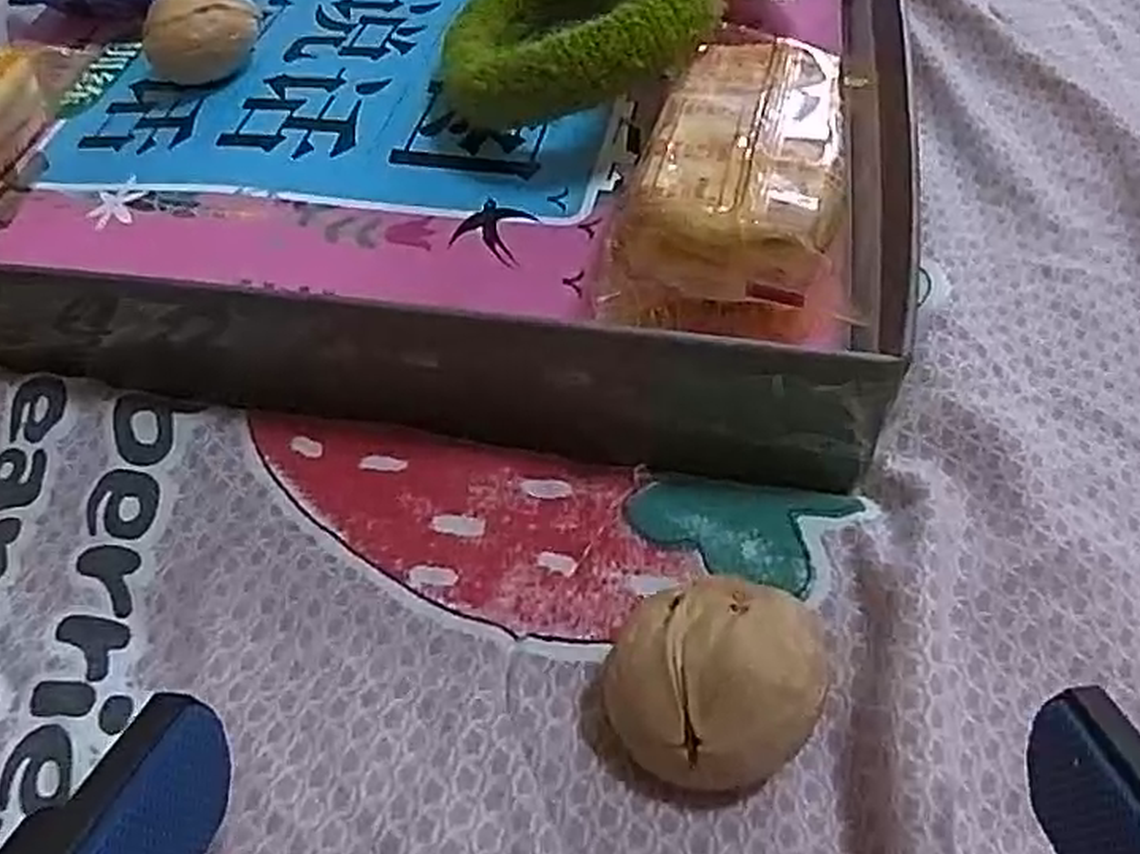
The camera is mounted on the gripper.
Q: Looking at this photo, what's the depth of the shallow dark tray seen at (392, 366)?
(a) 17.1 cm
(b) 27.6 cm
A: a
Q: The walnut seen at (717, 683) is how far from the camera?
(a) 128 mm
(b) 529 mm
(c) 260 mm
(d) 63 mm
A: a
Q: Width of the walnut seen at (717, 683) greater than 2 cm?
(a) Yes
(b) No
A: a
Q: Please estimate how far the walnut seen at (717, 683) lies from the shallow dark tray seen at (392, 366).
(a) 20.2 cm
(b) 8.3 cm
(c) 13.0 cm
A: b
